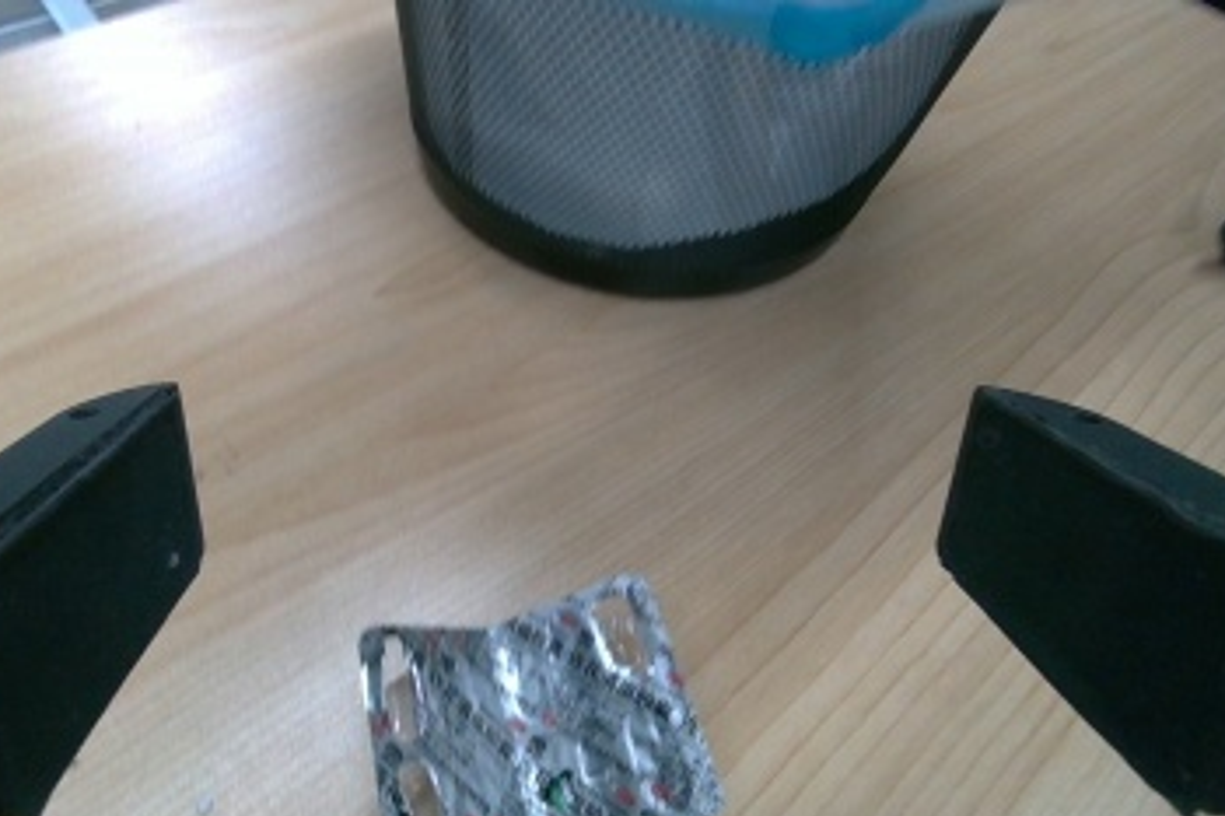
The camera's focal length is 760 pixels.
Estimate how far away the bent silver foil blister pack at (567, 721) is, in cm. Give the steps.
Physical size ≈ 7.0 cm
Edges: (374, 761), (686, 697)
Size in the image = √((686 − 374)² + (761 − 697)²) = 318 px
Distance = focal length × physical size / size in the image = 760 × 7.0 / 318 = 16.7 cm
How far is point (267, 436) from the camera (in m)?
0.232
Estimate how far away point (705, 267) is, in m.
0.263
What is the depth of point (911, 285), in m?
0.286
